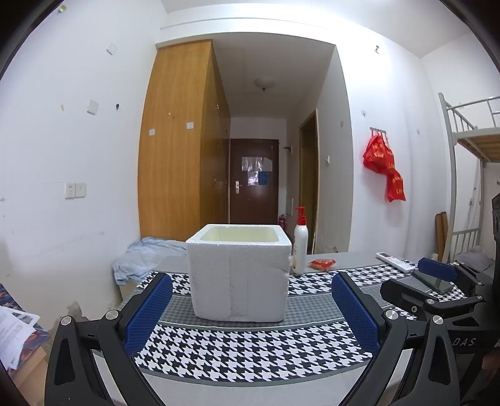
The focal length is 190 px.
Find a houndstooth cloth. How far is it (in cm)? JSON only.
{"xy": [250, 353], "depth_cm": 25.2}
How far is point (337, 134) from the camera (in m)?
1.65
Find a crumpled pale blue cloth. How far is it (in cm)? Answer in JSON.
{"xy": [147, 258], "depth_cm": 122.2}
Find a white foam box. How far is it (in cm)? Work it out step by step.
Location: (240, 273)
Endpoints: (189, 272), (289, 273)
Span in pixels = sqrt((289 - 189)^2 + (273 - 272)^2) = 100 px
Physical span: about 17.5 cm
Distance = focal length * physical span / span in pixels = 190 * 17.5 / 100 = 33.2 cm
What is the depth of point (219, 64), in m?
1.80
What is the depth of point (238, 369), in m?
0.21
